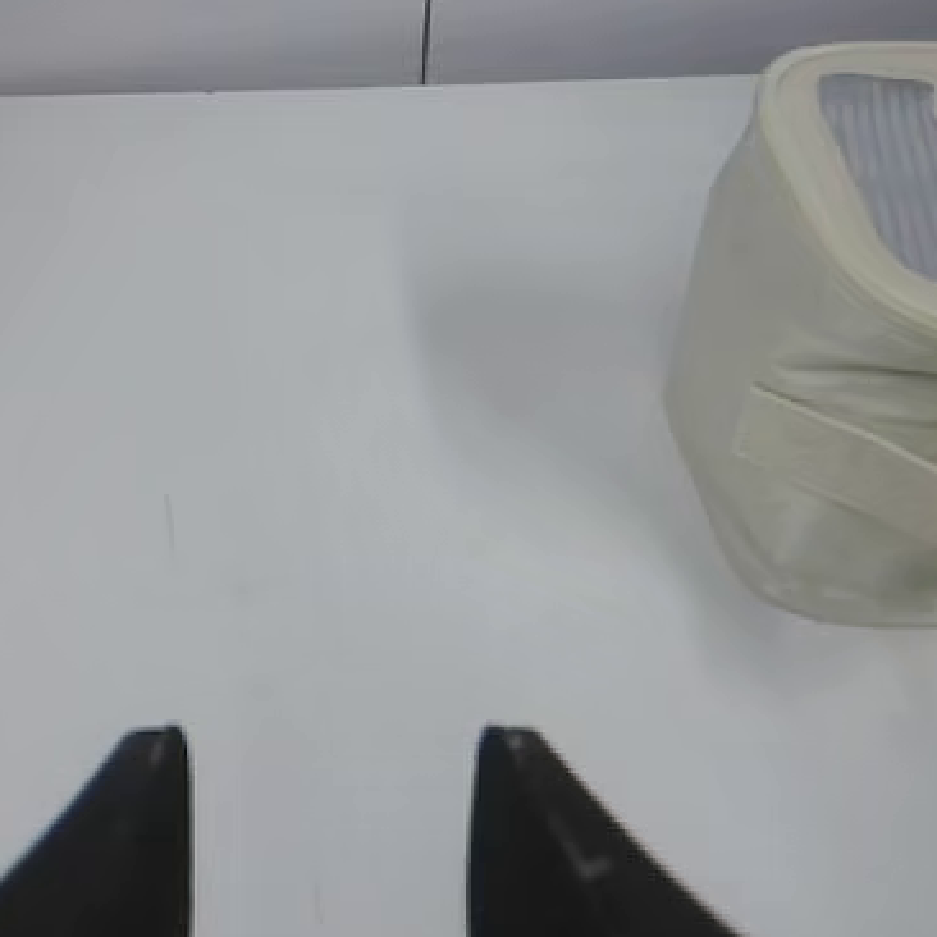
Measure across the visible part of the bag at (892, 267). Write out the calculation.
Real size ≈ 19.4 cm
Edges: (892, 44), (892, 623)
Size in the image = 623 - 44 = 579 px
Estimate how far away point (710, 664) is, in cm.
42.4
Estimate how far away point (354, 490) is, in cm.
48.0
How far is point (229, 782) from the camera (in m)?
0.394
